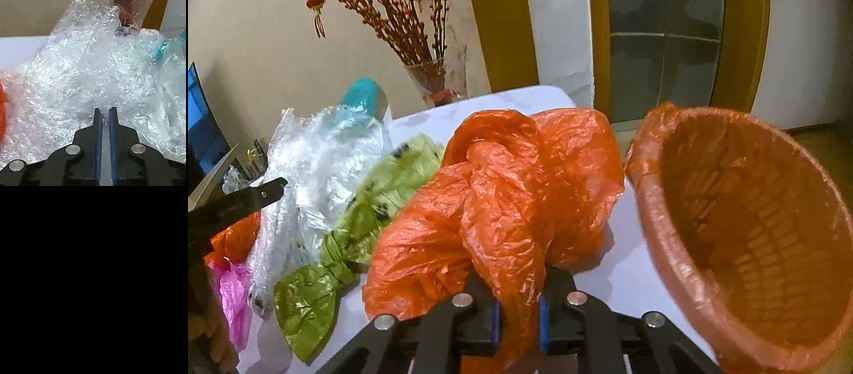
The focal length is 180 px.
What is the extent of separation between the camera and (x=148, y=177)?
0.064 meters

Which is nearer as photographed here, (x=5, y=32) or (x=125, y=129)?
(x=125, y=129)

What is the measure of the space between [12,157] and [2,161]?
0.012 meters

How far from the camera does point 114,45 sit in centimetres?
14.0

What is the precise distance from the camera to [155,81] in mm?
139

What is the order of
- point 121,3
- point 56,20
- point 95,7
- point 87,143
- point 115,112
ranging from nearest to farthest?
1. point 87,143
2. point 115,112
3. point 95,7
4. point 121,3
5. point 56,20

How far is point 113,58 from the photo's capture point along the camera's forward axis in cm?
13.9

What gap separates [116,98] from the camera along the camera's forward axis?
13.4 cm

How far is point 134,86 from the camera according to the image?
136mm

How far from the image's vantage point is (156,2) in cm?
69.7

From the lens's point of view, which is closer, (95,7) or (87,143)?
(87,143)

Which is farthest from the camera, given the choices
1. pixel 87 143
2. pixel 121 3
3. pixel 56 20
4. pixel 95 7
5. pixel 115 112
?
pixel 56 20

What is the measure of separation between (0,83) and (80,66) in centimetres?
8.3

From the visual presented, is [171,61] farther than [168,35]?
No

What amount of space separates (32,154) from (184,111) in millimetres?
130

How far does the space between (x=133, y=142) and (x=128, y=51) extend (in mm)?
77

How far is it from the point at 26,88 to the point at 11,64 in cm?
10.5

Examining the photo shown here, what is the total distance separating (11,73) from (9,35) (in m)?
0.817

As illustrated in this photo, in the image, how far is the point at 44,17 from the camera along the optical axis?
0.785m

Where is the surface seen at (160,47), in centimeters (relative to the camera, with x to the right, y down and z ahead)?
(5.7, -3.8, 14.3)

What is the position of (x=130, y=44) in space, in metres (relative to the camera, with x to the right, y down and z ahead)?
(0.030, -0.039, 0.141)

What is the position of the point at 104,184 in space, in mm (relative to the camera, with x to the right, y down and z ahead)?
(8, 79, 143)

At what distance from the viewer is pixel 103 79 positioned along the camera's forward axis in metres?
0.136
